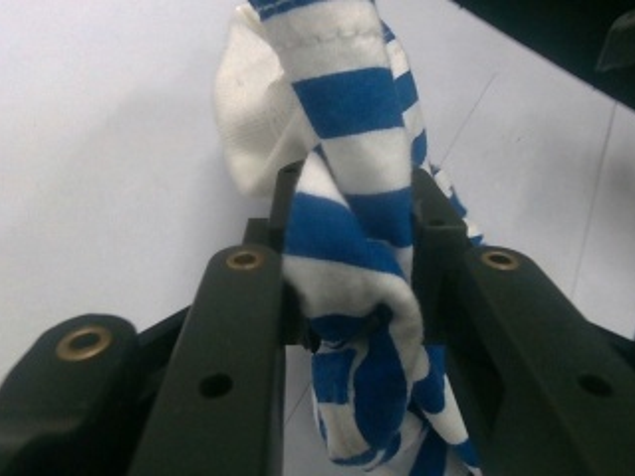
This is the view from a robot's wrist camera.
Report the depth value at point (570, 215).
About 25.2 centimetres.

Say how far point (570, 215) is from point (397, 282).
About 22.0 centimetres.

In terms of distance to the camera, which is greater: point (247, 294) or point (20, 284)?
Point (20, 284).

